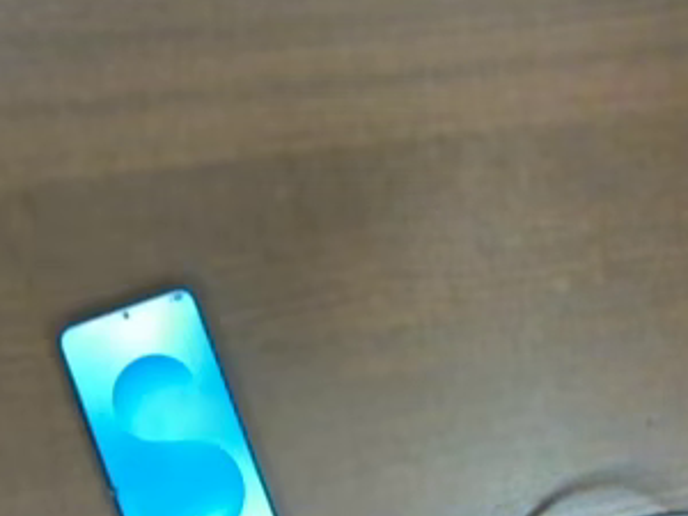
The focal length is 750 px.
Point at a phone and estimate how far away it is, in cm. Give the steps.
Location: (168, 432)
Edge pixels: (106, 477), (241, 427)
Size in pixels = √((241 - 106)² + (477 - 427)²) = 144 px
Real size ≈ 7.4 cm
Distance from the camera = focal length · real size / size in pixels = 750 · 7.4 / 144 = 38.5 cm
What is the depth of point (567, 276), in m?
0.457
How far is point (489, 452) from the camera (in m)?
0.434
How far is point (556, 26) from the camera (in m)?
0.472
